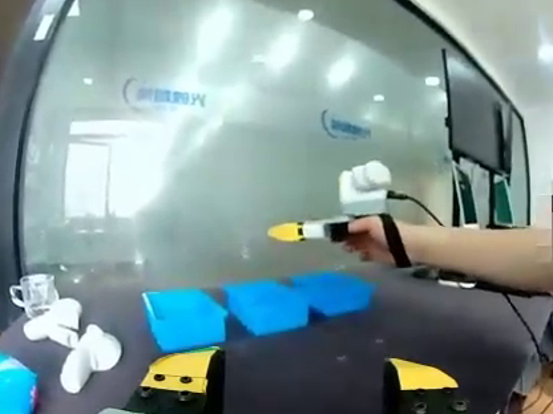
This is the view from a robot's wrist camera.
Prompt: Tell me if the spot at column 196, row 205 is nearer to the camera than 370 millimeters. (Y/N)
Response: N

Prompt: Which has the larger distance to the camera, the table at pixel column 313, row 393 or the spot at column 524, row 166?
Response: spot at column 524, row 166

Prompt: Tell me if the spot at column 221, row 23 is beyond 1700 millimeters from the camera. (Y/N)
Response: N

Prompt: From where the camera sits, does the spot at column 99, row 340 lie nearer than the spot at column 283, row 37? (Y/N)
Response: Y

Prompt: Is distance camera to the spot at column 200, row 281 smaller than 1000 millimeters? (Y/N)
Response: Y

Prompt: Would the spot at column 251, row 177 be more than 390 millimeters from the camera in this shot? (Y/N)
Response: Y

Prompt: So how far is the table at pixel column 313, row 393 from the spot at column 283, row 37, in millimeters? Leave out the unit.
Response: 1004

